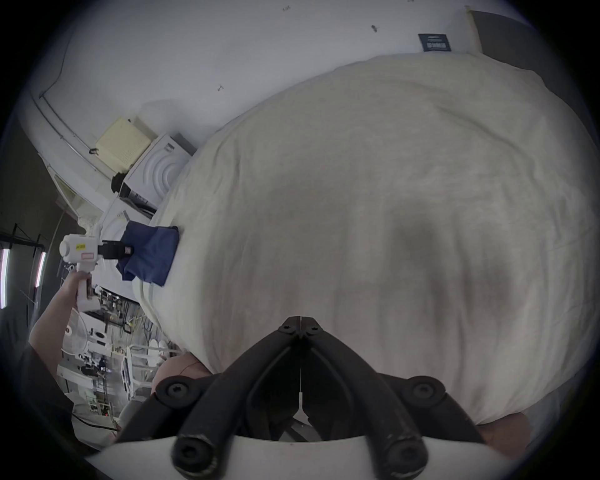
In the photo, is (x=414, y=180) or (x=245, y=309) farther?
(x=245, y=309)

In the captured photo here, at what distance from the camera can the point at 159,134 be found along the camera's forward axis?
1107 millimetres

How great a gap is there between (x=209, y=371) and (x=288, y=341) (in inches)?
11.16

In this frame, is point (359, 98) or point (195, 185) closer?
point (359, 98)

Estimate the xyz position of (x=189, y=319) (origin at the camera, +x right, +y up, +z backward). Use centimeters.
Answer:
(-20.6, -14.8, -26.9)

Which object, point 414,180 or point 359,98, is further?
point 359,98

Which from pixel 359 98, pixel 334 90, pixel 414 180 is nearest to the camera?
pixel 414 180

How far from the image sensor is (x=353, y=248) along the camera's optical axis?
178 millimetres

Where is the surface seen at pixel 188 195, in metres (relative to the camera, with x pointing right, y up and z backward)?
(-0.393, 0.157, -0.534)

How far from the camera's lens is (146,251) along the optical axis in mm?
396

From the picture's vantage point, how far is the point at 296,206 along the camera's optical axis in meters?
0.239

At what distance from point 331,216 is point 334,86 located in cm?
50.6

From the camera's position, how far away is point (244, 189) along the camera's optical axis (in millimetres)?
326

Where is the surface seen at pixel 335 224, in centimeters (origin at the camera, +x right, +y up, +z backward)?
(4.1, 1.8, -20.0)

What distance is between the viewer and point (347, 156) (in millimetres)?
233

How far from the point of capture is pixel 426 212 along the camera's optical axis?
0.492 feet

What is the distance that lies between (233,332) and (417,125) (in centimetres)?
39.9

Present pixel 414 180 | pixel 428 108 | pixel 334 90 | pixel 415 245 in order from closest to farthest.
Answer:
pixel 415 245 < pixel 414 180 < pixel 428 108 < pixel 334 90

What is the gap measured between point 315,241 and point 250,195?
17.0 cm

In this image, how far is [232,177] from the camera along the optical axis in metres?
0.384

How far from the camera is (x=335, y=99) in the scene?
346 mm

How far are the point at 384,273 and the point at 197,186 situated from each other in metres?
0.604

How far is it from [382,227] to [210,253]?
28.1 centimetres
